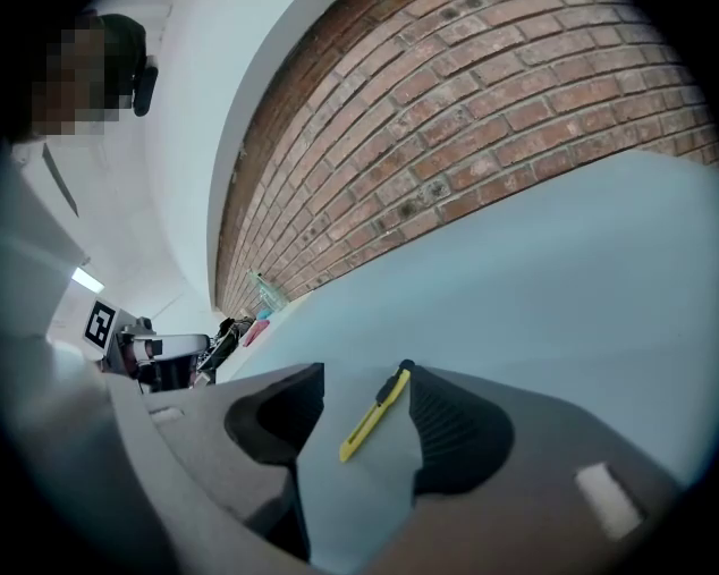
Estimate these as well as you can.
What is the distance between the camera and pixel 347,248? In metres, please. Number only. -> 0.594
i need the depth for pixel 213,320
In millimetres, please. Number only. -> 2873
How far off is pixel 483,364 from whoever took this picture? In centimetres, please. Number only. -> 10.8
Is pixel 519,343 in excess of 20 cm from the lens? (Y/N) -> N
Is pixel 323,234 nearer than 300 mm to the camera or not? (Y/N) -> N
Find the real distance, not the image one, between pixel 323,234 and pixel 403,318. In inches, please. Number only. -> 19.0
